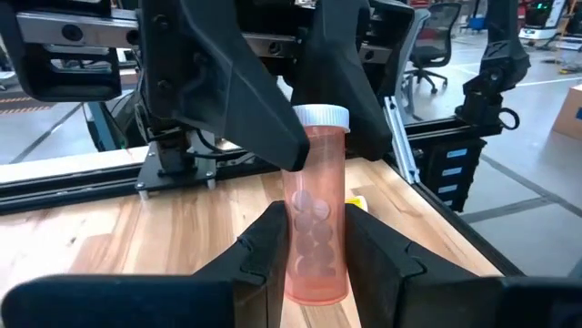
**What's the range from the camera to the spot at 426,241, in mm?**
361 millimeters.

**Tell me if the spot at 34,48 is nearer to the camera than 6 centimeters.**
No.

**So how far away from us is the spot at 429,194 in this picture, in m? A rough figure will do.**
0.44 meters.

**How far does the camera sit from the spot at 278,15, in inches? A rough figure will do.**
5 inches.

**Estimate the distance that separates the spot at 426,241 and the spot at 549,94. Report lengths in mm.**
3951 millimeters.

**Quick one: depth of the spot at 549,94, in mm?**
3175 millimeters.

